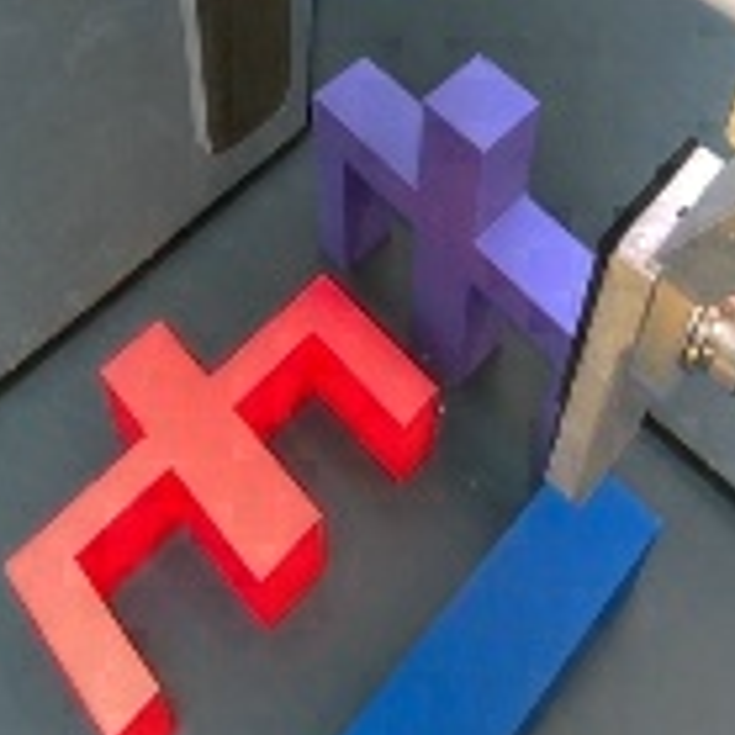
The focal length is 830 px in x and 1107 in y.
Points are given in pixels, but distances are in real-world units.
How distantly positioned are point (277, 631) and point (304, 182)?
0.190 meters

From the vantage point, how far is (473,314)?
346mm

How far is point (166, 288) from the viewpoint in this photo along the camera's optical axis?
1.291 ft

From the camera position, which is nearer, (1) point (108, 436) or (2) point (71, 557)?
(2) point (71, 557)

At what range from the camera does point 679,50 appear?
34.4 cm

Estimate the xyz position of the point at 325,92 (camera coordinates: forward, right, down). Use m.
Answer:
(0.362, -0.018, -0.089)

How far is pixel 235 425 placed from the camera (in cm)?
31.9

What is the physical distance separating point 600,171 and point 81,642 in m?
0.264

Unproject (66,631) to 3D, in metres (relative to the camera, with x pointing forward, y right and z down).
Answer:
(0.276, -0.103, 0.068)

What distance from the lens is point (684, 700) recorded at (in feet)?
0.985

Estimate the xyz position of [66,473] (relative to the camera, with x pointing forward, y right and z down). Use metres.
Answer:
(0.343, -0.127, 0.033)

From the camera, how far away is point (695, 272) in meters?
0.107

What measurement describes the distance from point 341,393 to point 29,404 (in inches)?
5.41

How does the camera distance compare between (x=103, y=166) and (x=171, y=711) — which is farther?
(x=103, y=166)

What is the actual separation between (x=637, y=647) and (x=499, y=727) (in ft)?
0.263

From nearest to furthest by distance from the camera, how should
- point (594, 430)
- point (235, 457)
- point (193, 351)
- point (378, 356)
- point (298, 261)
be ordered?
point (594, 430) → point (235, 457) → point (378, 356) → point (193, 351) → point (298, 261)

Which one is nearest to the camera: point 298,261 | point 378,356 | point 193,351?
point 378,356

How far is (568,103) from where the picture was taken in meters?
0.381

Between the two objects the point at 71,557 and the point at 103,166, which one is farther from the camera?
the point at 103,166

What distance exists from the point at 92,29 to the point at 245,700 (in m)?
0.236

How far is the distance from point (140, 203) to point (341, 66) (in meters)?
0.137

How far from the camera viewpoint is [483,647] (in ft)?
0.884

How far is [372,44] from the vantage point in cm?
44.5
